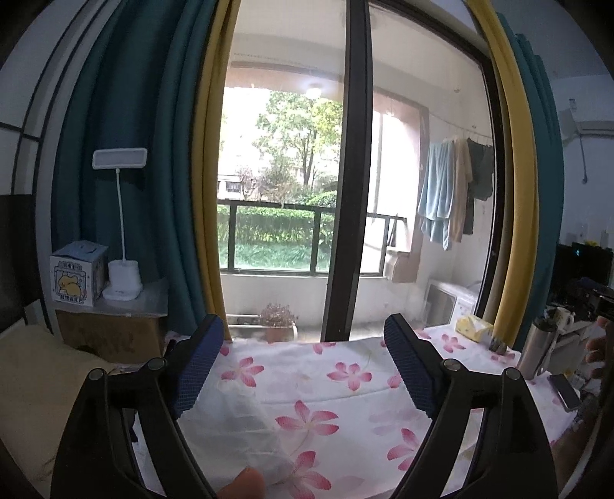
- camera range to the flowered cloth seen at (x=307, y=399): 40.2 cm.
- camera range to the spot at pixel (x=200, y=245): 46.2 cm.
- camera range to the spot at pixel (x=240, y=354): 52.3 cm.
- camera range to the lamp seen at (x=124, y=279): 46.0 cm.
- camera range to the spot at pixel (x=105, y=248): 44.7 cm.
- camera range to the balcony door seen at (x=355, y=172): 62.6 cm.
